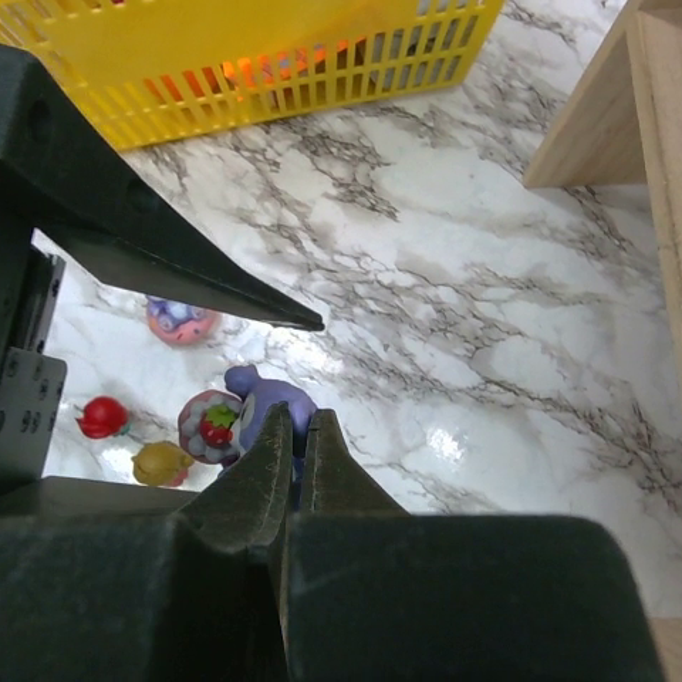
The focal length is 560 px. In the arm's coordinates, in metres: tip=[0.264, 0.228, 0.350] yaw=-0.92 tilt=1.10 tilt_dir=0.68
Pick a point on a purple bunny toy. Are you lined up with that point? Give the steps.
Purple bunny toy: at (257, 391)
Going straight down, the gripper lands at: (339, 454)
Error right in the image ~ -0.019 m
Error up in the image ~ 0.012 m
Image right, in the arm's axes = (cos(yaw), sin(yaw)) = (cos(-0.92), sin(-0.92)) = (0.606, -0.796)
Image up, in the arm's axes = (-sin(yaw), cos(yaw)) = (0.796, 0.606)
Move = error right * image right + error up * image up = -0.019 * (0.606, -0.796) + 0.012 * (0.796, 0.606) = (-0.002, 0.022) m
Goal = tip + move = (0.264, 0.228) + (-0.002, 0.022) = (0.262, 0.250) m
Distance to move = sqrt((-0.002)**2 + 0.022**2) = 0.022 m
Lined up (within 0.02 m)? 0.022 >= 0.02, so no
